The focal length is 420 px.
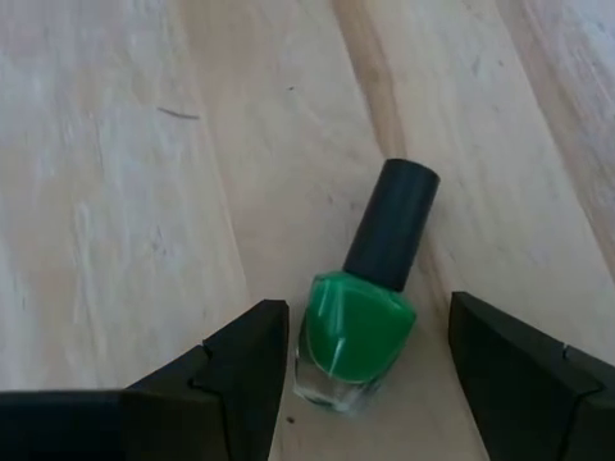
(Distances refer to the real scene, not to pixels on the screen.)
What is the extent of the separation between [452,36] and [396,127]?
3.4 cm

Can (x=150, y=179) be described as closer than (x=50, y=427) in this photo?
No

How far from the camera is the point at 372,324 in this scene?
0.093m

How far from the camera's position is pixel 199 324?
0.114 meters

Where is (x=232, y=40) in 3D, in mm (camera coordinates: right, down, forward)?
(-23, -59, 131)

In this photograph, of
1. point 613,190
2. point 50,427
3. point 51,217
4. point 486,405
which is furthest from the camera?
point 51,217

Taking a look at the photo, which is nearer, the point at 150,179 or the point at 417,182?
the point at 417,182

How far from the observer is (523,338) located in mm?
75

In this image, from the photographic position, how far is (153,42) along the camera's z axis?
5.29 inches

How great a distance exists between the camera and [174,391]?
0.194ft

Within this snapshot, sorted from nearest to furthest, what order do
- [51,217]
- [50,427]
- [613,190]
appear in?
[50,427]
[613,190]
[51,217]

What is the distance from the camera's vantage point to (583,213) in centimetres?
10.6

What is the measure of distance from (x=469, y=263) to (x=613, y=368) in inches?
1.82

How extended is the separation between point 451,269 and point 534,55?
2.67 inches

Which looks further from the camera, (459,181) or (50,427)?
(459,181)

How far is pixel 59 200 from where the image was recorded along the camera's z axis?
12.8 cm

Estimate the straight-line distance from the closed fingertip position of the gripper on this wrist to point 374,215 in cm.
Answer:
2.5

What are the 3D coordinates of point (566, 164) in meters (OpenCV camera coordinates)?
(0.071, -0.018, 0.109)

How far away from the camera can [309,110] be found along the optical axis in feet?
0.403

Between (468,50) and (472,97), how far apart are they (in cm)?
1.5

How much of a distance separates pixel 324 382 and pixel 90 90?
0.114 meters

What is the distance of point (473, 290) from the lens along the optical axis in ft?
0.348

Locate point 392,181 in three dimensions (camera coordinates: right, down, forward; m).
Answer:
(0.021, -0.012, 0.101)

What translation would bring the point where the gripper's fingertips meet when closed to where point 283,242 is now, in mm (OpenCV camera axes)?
(-22, -17, 7)

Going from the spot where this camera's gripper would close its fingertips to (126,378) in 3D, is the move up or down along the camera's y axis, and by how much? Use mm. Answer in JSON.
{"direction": "down", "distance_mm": 20}

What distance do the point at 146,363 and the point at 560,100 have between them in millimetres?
136

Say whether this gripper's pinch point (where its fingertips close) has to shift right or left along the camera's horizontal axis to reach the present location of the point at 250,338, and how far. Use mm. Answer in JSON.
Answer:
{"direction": "left", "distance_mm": 26}
